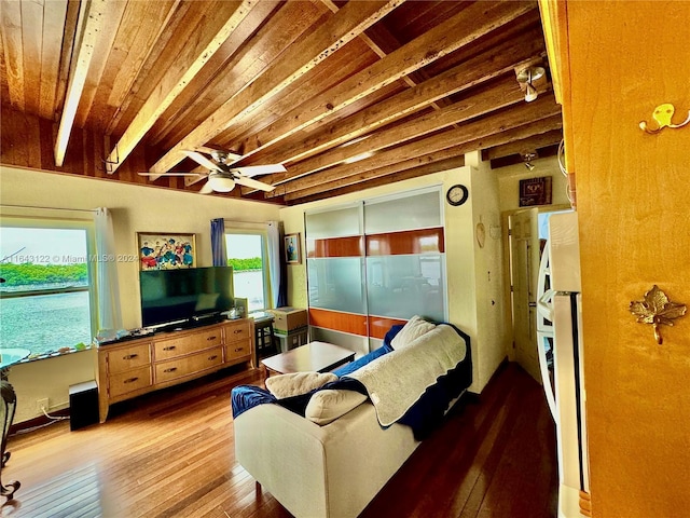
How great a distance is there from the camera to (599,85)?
464 millimetres

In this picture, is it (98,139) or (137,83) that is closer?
(137,83)

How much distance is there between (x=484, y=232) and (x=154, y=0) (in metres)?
3.16

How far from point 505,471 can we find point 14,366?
427cm

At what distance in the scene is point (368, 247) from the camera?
146 inches

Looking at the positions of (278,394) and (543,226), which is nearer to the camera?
(278,394)

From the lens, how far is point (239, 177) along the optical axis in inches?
99.0

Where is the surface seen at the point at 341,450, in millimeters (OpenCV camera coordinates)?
(-19, 979, 1409)

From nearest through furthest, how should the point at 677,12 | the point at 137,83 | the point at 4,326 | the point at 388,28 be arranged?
the point at 677,12, the point at 388,28, the point at 137,83, the point at 4,326

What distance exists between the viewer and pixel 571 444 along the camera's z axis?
1.94 ft

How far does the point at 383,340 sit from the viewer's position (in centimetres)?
350

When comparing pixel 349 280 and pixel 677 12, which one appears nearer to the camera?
pixel 677 12

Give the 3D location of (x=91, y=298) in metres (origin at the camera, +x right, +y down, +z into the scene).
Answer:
(-2.81, 0.44, 3.05)

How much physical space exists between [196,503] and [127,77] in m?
2.85

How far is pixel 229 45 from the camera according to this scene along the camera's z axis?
5.16 ft

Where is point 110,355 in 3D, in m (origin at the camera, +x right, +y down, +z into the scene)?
(-2.35, 0.97, 2.76)

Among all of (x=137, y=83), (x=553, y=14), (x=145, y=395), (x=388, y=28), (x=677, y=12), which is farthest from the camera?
(x=145, y=395)

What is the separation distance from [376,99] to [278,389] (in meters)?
2.23

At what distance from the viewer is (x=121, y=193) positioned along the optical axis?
3207 millimetres

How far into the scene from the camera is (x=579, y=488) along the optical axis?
0.59m

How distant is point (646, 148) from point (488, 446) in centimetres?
244

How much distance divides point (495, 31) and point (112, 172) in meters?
3.60

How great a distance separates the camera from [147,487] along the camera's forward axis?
1.89 meters
